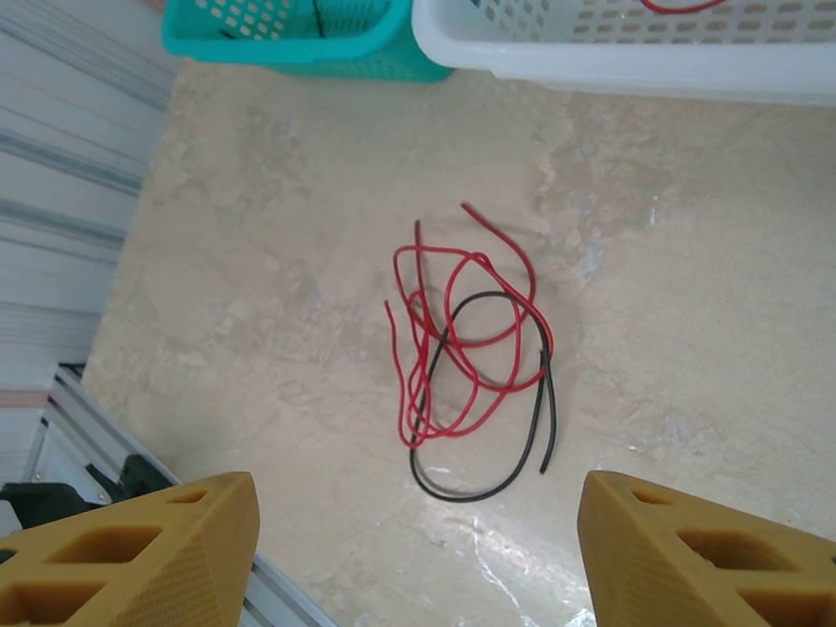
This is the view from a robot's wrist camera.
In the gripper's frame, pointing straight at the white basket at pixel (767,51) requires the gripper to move up.
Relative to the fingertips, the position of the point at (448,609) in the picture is lower.
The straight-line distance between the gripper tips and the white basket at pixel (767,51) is 20.1 centimetres.
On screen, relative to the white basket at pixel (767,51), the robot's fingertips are lower.
